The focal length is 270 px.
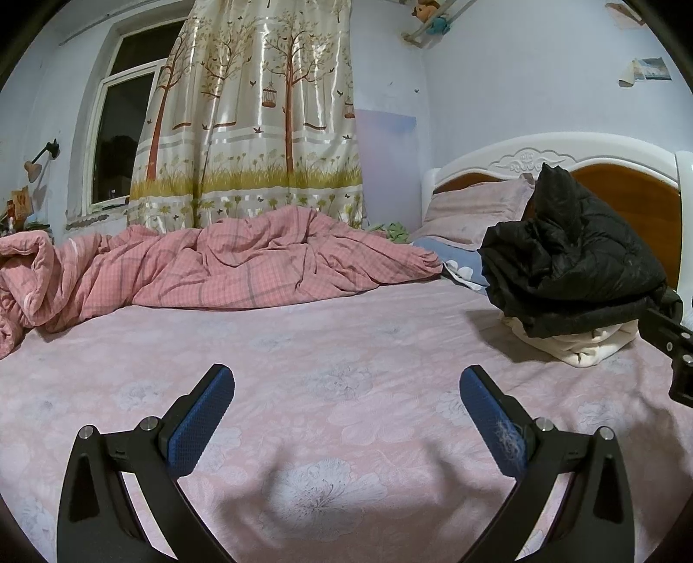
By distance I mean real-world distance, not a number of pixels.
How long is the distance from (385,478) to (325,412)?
0.097 metres

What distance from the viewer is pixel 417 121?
1376mm

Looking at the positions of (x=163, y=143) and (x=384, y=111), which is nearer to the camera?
(x=163, y=143)

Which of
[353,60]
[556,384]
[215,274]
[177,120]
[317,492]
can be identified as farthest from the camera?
[353,60]

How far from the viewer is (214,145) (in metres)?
1.011

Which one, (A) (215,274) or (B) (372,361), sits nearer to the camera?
(B) (372,361)

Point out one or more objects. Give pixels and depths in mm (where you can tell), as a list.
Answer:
- rumpled pink checked quilt (208,264): 605 mm
- pink floral bedsheet (346,329): 426 mm
- dark window (121,125)

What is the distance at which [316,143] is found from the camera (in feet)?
3.804

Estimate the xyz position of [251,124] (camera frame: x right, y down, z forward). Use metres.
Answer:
(-0.429, -0.752, 0.996)

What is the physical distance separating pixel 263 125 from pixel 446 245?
949 millimetres

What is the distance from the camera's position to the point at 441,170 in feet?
4.374

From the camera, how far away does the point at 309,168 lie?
1181 mm

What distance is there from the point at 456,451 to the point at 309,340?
26.6 centimetres

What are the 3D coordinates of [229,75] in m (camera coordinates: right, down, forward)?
(-0.600, -1.111, 0.945)

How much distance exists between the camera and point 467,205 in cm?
97.2

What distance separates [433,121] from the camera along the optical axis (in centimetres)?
134.6

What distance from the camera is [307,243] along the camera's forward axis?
2.364 feet

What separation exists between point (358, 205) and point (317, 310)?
3.271ft
